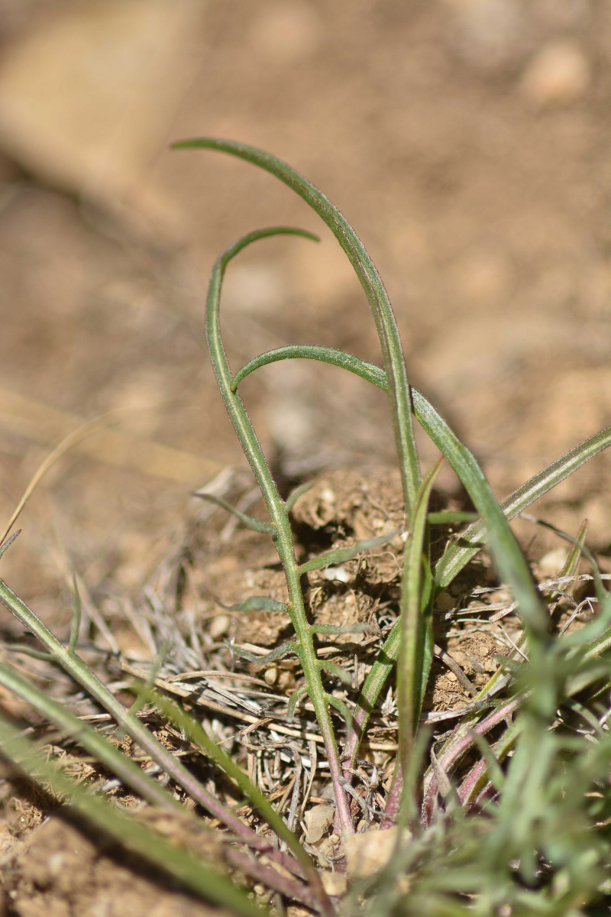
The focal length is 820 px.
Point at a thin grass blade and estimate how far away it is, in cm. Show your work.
Location: (367, 286)
Edge pixels: (241, 143), (414, 498)
Size in pixels = sqrt((414 - 241)^2 + (498 - 143)^2) = 395 px
Real size: about 5.6 cm
Depth = focal length * real size / size in pixels = 820 * 5.6 / 395 = 11.6 cm
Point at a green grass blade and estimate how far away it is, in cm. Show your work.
Location: (275, 515)
Edge pixels: (215, 263), (348, 831)
Size in pixels = sqrt((348 - 215)^2 + (831 - 263)^2) = 583 px
Real size: about 8.8 cm
Depth = focal length * real size / size in pixels = 820 * 8.8 / 583 = 12.4 cm
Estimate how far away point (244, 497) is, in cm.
16.8
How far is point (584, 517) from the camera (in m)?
0.157
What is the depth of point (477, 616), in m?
0.130
